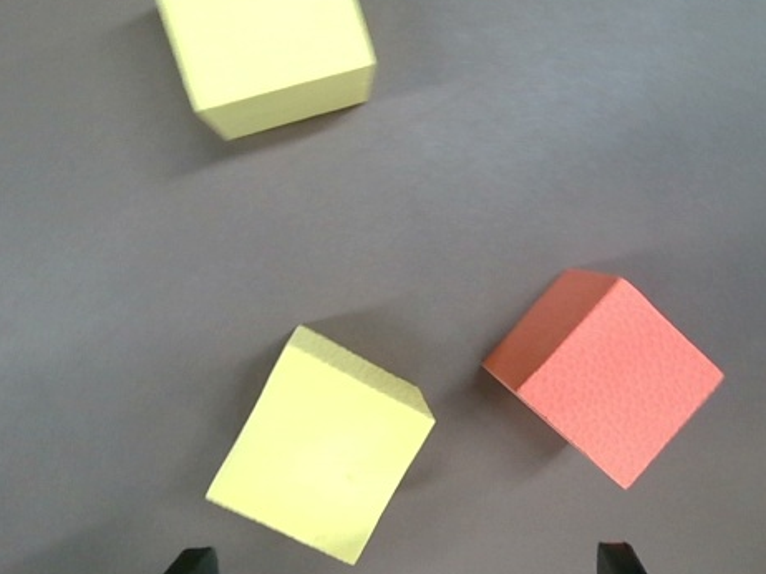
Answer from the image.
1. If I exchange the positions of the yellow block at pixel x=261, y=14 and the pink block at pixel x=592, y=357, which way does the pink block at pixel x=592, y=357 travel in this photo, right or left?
left
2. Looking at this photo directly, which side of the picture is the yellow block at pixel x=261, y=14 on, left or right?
left
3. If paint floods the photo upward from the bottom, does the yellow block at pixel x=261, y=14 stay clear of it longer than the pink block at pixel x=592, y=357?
yes
